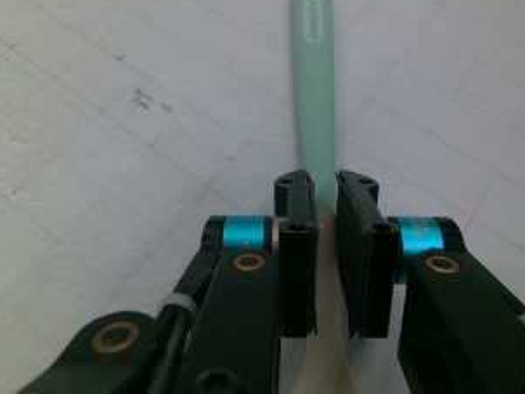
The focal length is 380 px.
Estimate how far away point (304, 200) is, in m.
0.083
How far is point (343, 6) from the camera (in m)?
0.153
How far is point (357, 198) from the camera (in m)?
0.085
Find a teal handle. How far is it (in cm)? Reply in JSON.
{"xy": [312, 33], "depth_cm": 14.3}
